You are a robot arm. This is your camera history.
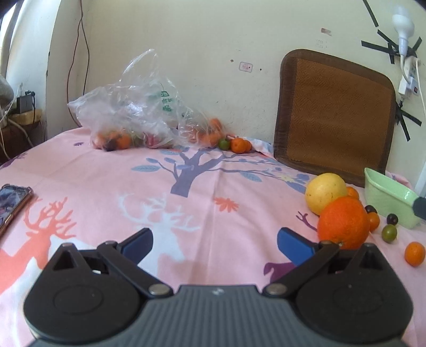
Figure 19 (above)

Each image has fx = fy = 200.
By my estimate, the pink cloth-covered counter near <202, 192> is 262 mm from the camera.
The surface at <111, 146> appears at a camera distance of 343 mm.
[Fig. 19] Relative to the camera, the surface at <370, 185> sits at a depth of 308 mm.
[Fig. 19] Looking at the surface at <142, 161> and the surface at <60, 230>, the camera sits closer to the surface at <60, 230>.
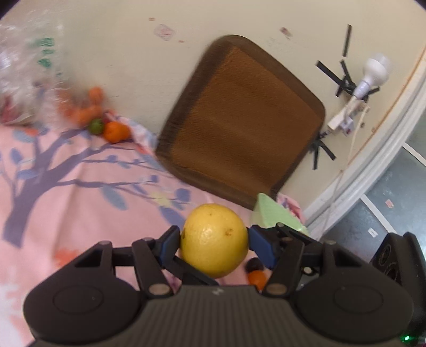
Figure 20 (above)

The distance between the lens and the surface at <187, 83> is 361 mm.
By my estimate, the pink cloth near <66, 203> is 162 mm from the camera.
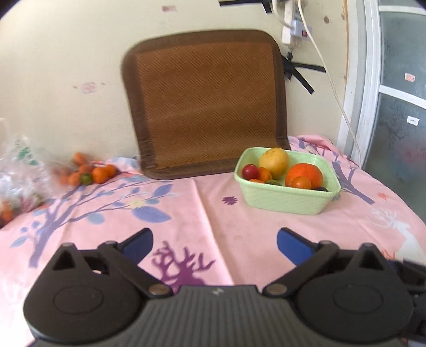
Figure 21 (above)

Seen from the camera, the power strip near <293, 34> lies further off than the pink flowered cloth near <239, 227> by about 68 mm.
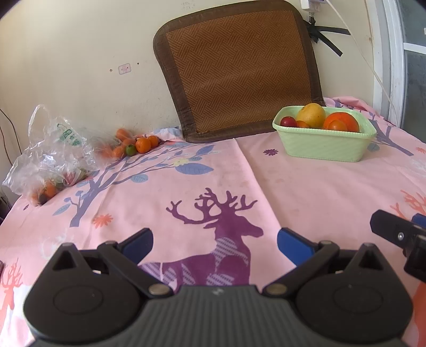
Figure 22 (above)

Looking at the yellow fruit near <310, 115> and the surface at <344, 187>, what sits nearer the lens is the surface at <344, 187>.
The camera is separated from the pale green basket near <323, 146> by 261 mm.
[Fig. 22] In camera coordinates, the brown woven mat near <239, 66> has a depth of 420 mm.
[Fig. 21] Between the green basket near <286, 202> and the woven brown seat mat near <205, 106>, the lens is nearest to the green basket.
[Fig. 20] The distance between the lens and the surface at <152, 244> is 106 mm.
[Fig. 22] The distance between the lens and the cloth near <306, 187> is 234 mm.
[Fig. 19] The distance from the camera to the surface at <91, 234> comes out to 161 mm.
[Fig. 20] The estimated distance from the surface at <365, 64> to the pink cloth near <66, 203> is 664 mm.
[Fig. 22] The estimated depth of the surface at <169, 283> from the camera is 158 mm.
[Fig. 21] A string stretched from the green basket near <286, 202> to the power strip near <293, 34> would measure 391 mm.
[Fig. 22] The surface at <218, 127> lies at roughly 478 mm from the camera.
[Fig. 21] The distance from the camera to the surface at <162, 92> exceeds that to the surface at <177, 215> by 103 mm.
